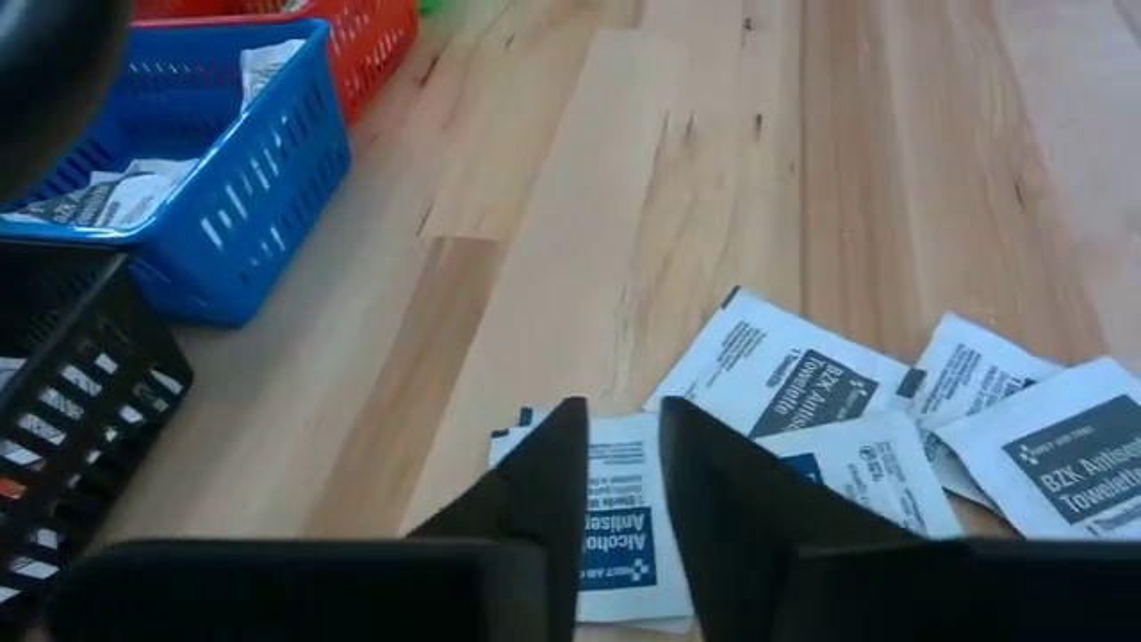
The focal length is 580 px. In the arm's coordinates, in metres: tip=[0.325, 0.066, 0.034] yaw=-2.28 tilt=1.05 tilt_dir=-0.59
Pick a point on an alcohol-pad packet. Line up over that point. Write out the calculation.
Alcohol-pad packet: at (614, 525)
Spot straight below the gripper: (650, 514)
Offset right in the picture ≈ -0.009 m
Offset up in the picture ≈ -0.001 m
Picture right, in the arm's axes = (cos(yaw), sin(yaw)) = (cos(-2.28), sin(-2.28)) = (-0.651, -0.759)
Picture up, in the arm's axes = (-sin(yaw), cos(yaw)) = (0.759, -0.651)
Move = offset right × picture right + offset up × picture up = -0.009 × (-0.651, -0.759) + (-0.001) × (0.759, -0.651) = (0.005, 0.007) m
Target = tip + move = (0.325, 0.066) + (0.005, 0.007) = (0.330, 0.073) m
Length of the move = √(0.005² + 0.007²) = 0.009 m
Lined up before the move (within 0.02 m)? 0.009 < 0.02, so yes
